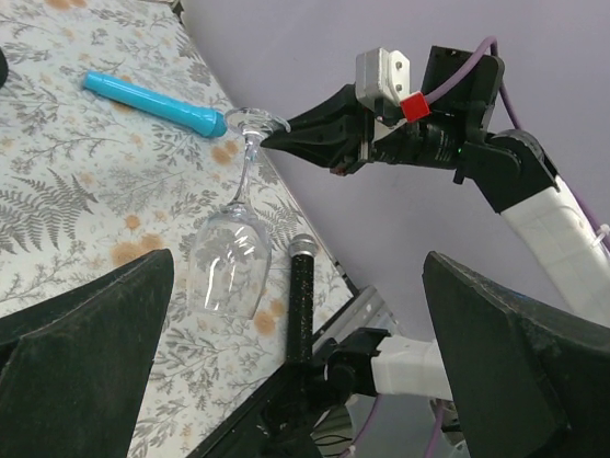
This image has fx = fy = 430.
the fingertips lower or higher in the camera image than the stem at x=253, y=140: lower
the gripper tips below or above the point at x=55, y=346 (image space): above
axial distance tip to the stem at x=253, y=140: 26 cm
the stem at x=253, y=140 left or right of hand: left
